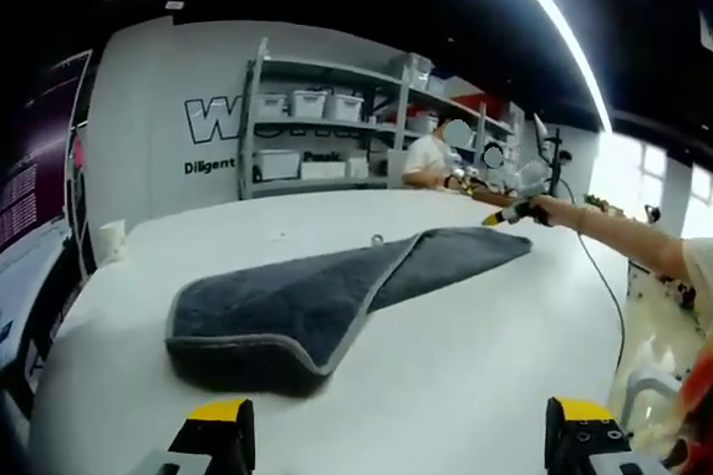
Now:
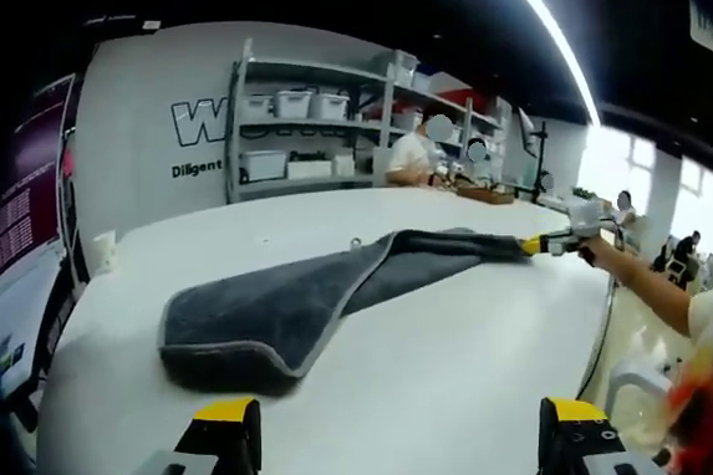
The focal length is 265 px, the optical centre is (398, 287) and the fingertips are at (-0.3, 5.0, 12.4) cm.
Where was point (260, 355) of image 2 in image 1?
[283, 349]
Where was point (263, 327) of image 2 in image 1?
[283, 321]
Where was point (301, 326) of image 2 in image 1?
[324, 321]
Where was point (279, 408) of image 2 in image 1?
[303, 408]
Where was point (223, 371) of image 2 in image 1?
[238, 366]
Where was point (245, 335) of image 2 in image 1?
[263, 328]
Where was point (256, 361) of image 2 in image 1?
[278, 356]
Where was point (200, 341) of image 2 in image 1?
[213, 333]
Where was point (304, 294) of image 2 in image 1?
[327, 287]
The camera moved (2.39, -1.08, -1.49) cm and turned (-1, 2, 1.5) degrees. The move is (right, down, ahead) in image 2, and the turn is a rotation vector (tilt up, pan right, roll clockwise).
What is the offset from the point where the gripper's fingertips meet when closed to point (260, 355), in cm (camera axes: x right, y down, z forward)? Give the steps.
Match in image 1: (283, 349)
Lens distortion: too large to triangulate
Depth ≈ 19.7 cm
Right of the camera ≈ -11.7 cm
Down from the camera ≈ 5.8 cm
Offset = (right, down, depth) - fingertips = (-11.7, 5.8, 19.7) - (-0.3, 5.0, 12.4) = (-11.4, 0.8, 7.3) cm
Between the fingers? no
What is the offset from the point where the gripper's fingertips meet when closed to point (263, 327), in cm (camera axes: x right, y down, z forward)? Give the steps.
Match in image 1: (283, 321)
Lens distortion: too large to triangulate
Depth ≈ 25.3 cm
Right of the camera ≈ -14.4 cm
Down from the camera ≈ 4.3 cm
Offset = (right, down, depth) - fingertips = (-14.4, 4.3, 25.3) - (-0.3, 5.0, 12.4) = (-14.1, -0.7, 12.9) cm
Between the fingers? no
